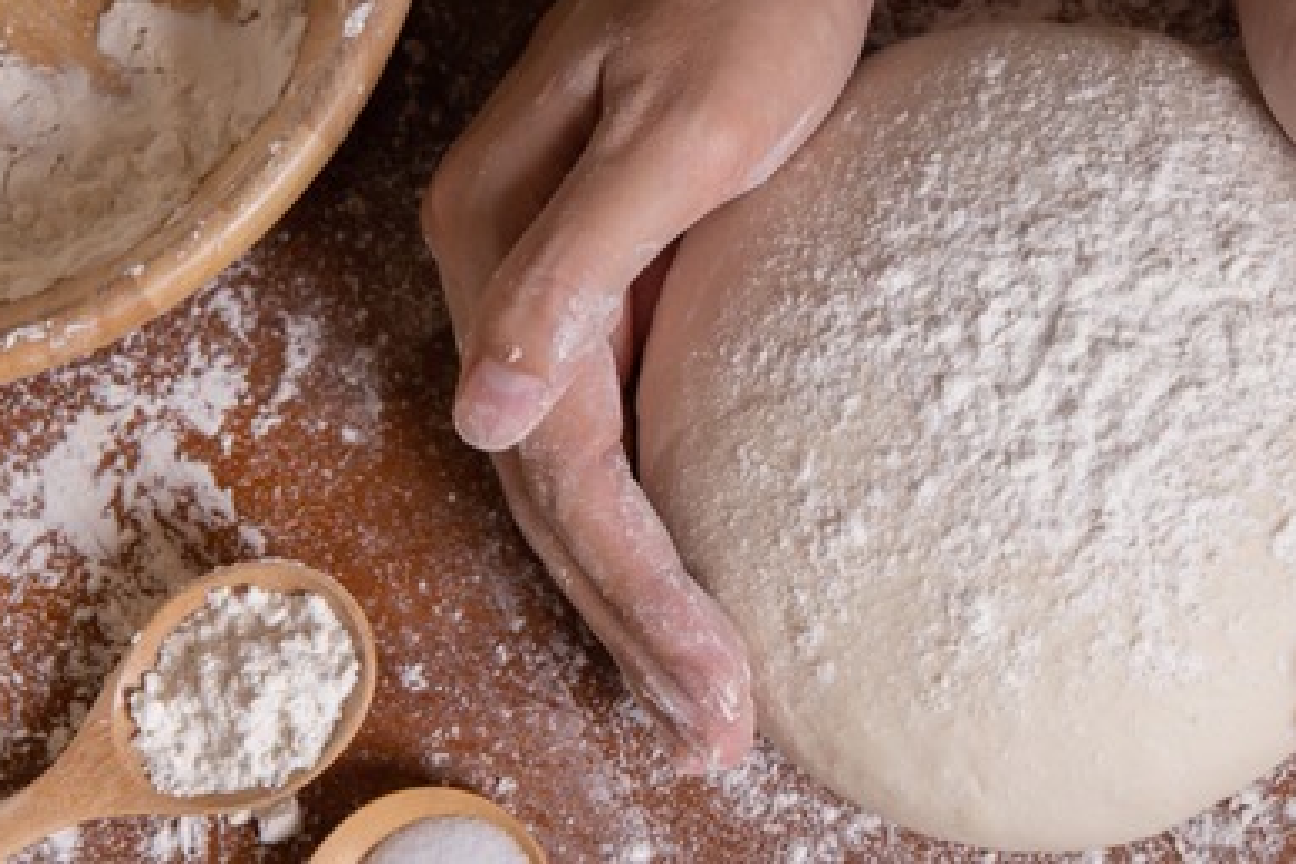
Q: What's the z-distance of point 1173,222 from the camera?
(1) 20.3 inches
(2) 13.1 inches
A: 1
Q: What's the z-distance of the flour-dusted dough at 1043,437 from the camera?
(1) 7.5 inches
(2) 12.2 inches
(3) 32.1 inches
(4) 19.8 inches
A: 4
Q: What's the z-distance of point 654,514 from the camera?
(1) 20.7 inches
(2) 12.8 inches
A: 1
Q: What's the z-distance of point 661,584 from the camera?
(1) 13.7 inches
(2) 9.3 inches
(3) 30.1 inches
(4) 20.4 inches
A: 4
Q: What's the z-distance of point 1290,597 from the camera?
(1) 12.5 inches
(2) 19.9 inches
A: 2
